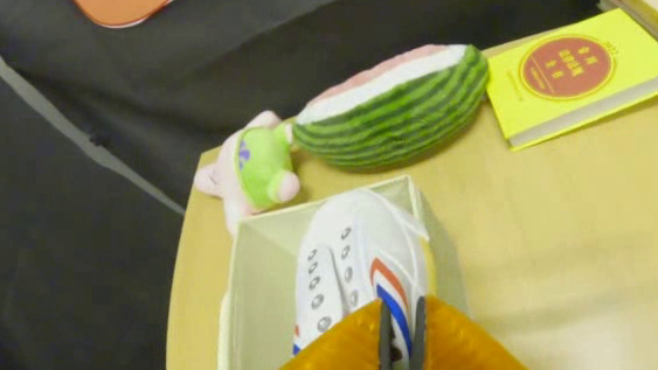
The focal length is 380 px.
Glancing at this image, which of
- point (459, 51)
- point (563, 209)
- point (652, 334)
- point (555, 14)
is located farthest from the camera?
point (555, 14)

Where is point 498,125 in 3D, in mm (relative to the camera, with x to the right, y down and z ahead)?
(247, -99, 507)

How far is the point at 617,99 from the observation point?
1.217 feet

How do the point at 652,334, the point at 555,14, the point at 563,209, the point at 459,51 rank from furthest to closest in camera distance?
the point at 555,14, the point at 459,51, the point at 563,209, the point at 652,334

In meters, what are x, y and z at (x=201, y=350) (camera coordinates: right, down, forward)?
(-0.199, 0.281, 0.482)

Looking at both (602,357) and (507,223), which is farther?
(507,223)

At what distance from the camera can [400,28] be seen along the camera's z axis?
24.75 inches

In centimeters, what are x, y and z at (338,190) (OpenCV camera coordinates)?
(1.4, 1.0, 56.9)

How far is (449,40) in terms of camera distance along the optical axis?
645 millimetres

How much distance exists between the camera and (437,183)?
49.7 cm

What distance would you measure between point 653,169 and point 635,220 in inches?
3.55

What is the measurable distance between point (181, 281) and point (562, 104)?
660 millimetres

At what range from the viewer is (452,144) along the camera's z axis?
526 mm

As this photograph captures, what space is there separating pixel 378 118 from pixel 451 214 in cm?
16.7

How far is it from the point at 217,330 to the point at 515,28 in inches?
31.76

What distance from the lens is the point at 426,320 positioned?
0.127m

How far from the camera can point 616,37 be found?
0.390 metres

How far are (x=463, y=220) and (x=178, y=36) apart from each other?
622mm

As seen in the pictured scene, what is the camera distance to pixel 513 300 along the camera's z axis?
0.353 metres

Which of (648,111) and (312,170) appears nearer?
(648,111)

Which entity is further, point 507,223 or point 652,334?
point 507,223

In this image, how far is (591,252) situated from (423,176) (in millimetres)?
258

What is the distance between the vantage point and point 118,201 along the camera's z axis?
88.4cm
